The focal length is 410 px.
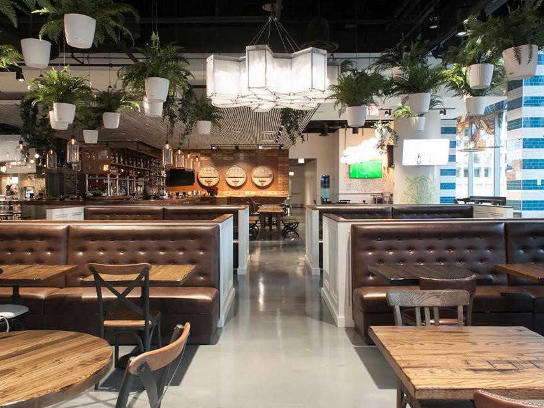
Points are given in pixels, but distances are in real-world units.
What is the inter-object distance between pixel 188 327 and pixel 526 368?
4.43 feet

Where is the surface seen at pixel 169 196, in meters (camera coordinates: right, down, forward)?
(-3.97, -0.28, 16.02)

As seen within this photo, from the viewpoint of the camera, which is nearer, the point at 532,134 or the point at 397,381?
the point at 397,381

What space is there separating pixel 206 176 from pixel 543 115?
1309 centimetres

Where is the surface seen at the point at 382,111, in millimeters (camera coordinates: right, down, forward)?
(3634, -3036, 13576)

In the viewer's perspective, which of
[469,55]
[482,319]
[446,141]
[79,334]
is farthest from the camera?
[446,141]

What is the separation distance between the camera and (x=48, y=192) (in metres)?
14.6

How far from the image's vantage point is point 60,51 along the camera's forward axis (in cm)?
775

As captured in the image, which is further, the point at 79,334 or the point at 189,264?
the point at 189,264

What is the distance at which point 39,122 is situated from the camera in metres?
6.24

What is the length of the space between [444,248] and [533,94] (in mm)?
8130

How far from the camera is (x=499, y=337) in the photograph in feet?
6.43

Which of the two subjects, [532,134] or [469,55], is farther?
[532,134]

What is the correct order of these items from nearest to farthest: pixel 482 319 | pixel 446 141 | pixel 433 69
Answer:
pixel 482 319 → pixel 433 69 → pixel 446 141

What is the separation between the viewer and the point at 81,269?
4447 mm

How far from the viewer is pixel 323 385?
3.12 metres

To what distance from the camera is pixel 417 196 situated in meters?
10.00

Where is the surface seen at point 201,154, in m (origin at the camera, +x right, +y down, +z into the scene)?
(-3.26, -2.28, 18.99)

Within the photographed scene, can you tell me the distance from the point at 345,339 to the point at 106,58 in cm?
751

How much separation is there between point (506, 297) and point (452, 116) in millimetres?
10017

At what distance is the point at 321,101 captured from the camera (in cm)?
550

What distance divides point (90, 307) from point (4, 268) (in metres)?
0.82

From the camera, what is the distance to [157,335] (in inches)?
135
